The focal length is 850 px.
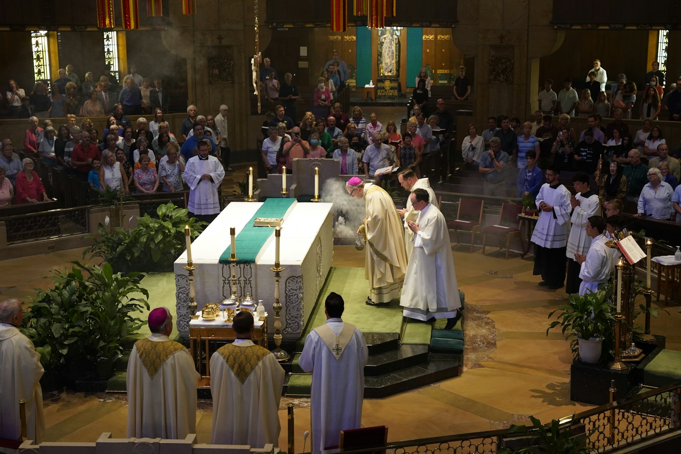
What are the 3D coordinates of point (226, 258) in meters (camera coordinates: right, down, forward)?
(-1.14, 0.32, 8.55)

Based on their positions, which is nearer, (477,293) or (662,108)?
(477,293)

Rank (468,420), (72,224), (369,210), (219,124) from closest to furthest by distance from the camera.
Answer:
1. (468,420)
2. (369,210)
3. (72,224)
4. (219,124)

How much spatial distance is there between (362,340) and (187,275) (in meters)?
2.67

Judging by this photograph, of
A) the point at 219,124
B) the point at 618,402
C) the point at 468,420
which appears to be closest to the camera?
the point at 618,402

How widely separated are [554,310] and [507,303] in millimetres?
1272

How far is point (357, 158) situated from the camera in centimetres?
1448

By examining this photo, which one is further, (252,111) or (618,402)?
(252,111)

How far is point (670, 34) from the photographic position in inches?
856

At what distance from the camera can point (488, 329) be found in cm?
1020

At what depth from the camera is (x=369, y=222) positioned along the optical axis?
387 inches

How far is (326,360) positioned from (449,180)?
9725mm

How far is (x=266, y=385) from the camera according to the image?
627cm

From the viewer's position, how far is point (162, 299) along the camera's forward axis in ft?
33.7

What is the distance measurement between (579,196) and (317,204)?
3370mm

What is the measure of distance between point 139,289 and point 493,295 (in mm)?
4859

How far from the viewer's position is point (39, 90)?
18047 mm

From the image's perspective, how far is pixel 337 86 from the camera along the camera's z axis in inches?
849

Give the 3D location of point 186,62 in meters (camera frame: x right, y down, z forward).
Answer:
(-3.71, -3.95, 20.50)

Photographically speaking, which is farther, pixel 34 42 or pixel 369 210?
pixel 34 42

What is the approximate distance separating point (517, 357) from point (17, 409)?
5246 mm

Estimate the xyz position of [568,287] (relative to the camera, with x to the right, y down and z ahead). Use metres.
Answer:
(3.02, 0.81, 11.28)

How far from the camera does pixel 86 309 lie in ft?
28.0
